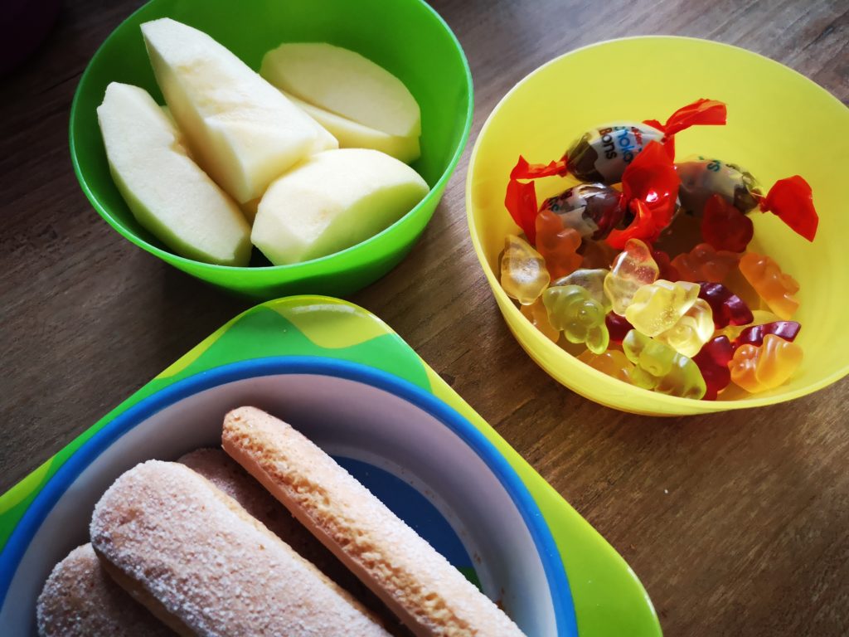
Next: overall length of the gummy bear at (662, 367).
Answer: 23 mm
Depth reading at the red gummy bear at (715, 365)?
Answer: 227 mm
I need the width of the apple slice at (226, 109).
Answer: 24 mm
